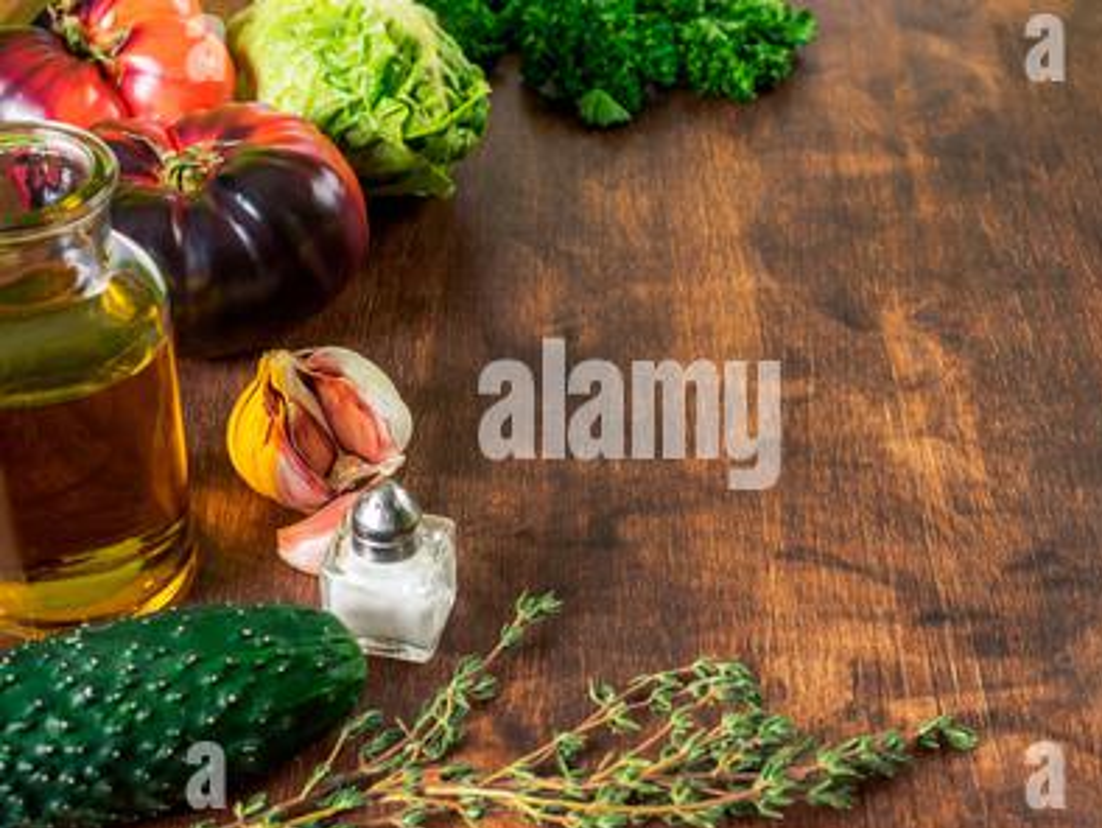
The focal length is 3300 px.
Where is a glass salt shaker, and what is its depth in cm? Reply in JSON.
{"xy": [392, 574], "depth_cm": 82.8}
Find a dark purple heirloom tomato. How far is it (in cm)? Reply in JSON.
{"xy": [239, 219], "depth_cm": 92.5}
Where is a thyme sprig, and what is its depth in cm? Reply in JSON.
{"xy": [588, 762], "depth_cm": 80.5}
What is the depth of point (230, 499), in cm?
89.3
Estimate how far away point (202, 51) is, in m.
1.01
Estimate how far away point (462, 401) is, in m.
0.93
